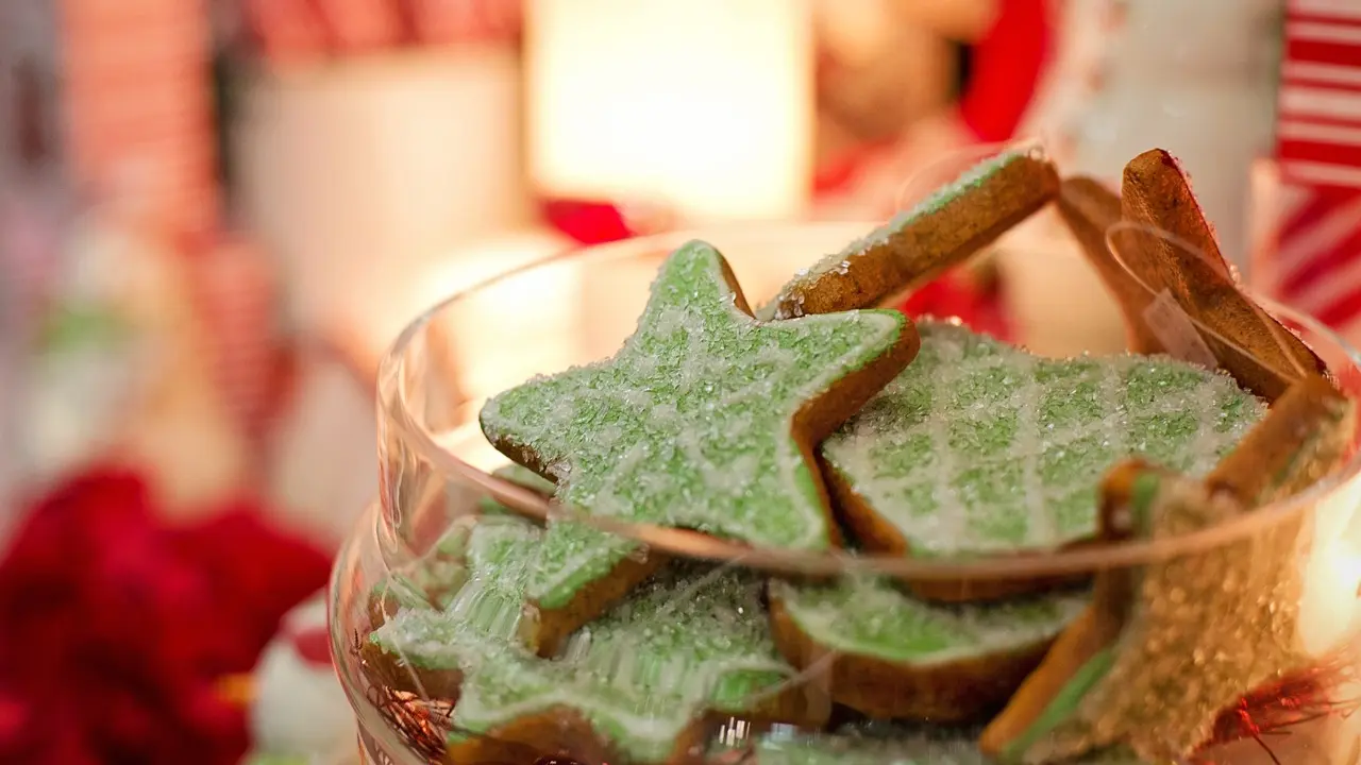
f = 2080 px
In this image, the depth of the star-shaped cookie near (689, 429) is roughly 12 inches.
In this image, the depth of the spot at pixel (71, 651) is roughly 17 inches.
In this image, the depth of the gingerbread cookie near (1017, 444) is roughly 12 inches.
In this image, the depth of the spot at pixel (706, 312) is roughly 12 inches.
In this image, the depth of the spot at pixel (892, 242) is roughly 13 inches.
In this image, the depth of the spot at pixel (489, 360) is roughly 15 inches.
